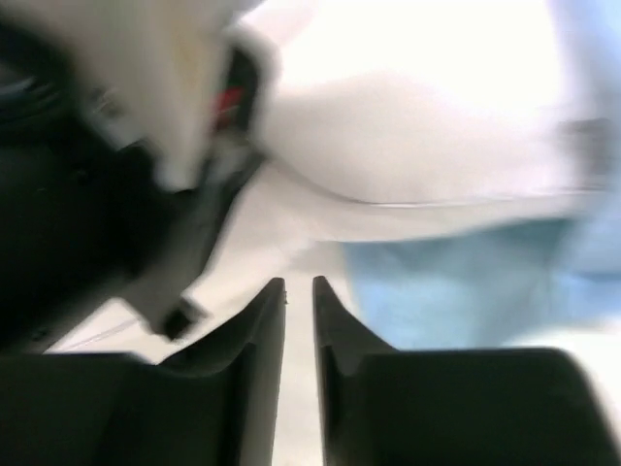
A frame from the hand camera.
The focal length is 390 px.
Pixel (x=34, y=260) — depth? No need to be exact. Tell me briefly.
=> Pixel (x=34, y=260) sits about 67 mm away.
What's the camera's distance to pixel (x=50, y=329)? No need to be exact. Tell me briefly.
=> Depth: 71 mm.
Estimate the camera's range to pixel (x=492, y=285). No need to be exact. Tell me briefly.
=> 293 mm.
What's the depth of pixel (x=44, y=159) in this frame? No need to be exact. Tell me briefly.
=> 68 mm from the camera.
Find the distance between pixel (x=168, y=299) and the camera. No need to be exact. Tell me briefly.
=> Close to 105 mm.
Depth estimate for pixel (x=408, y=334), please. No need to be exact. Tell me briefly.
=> I'd estimate 300 mm.
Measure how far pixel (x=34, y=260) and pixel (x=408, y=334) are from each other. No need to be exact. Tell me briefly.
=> I get 274 mm.
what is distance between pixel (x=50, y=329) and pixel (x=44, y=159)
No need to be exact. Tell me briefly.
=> Best guess: 32 mm.
